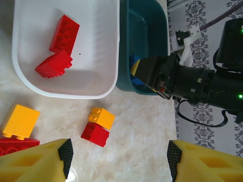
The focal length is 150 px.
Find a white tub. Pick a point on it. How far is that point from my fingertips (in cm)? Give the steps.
Where the fingertips would meet: pixel (120, 146), depth ≈ 9.4 cm
White tub: pixel (95, 49), depth ≈ 31.4 cm
Ahead = object depth - fingertip depth = 31.4 - 9.4 = 22.0 cm
Right of the fingertips ≈ -5.1 cm
Down from the fingertips ≈ -12.4 cm
Straight-line distance = √(ahead² + right² + down²) = √(22.0² + (-5.1)² + (-12.4)²) = 25.8 cm
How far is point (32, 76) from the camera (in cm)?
23.5
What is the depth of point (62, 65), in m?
0.206
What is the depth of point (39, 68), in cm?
22.3
